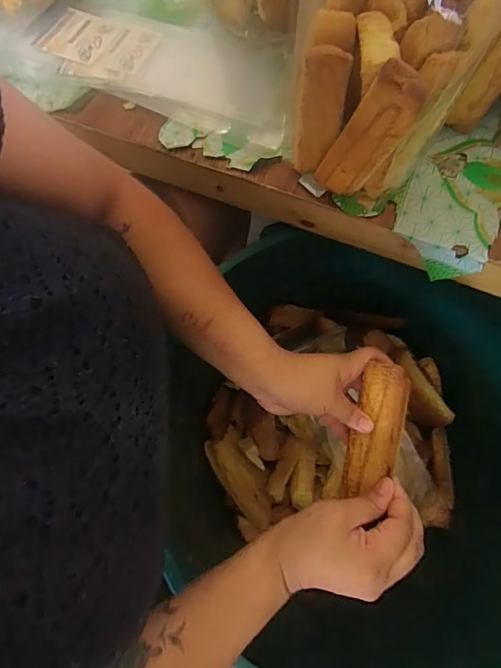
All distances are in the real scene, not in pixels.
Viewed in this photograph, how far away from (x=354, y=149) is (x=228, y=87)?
0.183 metres

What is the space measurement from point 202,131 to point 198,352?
8.66 inches

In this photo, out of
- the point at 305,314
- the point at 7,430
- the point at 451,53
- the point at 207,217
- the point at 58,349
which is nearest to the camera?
the point at 7,430

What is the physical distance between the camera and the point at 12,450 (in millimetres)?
177

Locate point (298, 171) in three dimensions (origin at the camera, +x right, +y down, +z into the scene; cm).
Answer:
(4.9, -16.1, 38.5)

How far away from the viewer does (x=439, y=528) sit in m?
0.616

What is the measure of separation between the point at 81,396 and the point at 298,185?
0.923 feet

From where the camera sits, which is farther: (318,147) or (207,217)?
(207,217)

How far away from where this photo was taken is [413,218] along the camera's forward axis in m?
0.375

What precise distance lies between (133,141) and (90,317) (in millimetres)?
278

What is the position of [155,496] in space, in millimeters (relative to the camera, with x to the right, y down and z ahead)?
(-47, 80, 245)

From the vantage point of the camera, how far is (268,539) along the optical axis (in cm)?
34.3

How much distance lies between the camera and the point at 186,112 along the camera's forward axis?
412 mm

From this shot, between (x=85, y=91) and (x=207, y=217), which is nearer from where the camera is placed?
(x=85, y=91)

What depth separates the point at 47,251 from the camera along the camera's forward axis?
0.200m

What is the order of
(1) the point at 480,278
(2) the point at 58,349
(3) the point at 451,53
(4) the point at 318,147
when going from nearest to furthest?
(2) the point at 58,349
(3) the point at 451,53
(4) the point at 318,147
(1) the point at 480,278

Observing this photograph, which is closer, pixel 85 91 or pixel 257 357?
pixel 257 357

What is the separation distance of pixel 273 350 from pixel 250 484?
0.353m

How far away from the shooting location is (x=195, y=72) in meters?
0.426

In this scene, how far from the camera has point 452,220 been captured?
372mm

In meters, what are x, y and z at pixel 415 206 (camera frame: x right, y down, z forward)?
(0.158, -0.126, 0.377)

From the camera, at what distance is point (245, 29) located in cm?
42.9

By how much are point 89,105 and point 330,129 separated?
0.254 m
